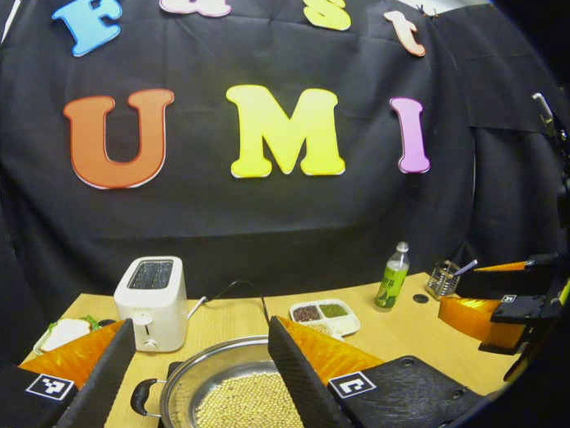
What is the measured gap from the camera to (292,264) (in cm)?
78.4

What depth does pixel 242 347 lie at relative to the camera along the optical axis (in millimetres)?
349

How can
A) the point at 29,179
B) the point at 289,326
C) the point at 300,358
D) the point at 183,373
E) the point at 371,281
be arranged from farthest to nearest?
the point at 371,281, the point at 29,179, the point at 183,373, the point at 289,326, the point at 300,358

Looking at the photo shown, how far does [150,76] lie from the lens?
0.534 meters

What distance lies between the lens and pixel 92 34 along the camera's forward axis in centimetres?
43.0

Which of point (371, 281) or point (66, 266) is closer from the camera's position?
point (66, 266)

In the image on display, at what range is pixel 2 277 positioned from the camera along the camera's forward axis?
38.5 cm

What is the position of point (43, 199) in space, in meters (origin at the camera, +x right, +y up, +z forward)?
(-0.658, 0.047, 0.499)

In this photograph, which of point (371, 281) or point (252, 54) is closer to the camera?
point (252, 54)

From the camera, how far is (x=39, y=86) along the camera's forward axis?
412mm

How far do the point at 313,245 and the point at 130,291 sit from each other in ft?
1.760

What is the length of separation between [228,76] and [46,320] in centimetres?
105.6

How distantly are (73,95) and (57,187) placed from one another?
30.2 centimetres

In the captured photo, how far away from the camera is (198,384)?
296mm

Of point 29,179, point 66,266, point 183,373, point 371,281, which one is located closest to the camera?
point 183,373

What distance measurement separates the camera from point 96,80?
482mm

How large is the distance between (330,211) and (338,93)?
0.404m

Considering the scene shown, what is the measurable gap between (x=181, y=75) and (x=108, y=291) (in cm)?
74.5

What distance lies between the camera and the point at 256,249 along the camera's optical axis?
736mm

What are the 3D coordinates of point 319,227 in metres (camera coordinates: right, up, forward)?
(0.105, -0.045, 0.783)

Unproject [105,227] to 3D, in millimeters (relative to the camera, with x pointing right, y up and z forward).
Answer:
(-475, -44, 584)

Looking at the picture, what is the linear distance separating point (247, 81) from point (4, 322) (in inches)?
42.16
